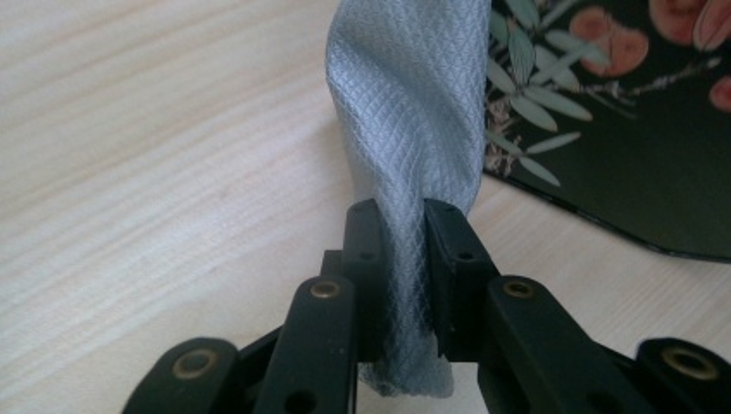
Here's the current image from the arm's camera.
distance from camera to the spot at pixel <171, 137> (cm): 14.1
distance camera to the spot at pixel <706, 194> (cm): 12.3
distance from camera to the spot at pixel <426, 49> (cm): 8.9
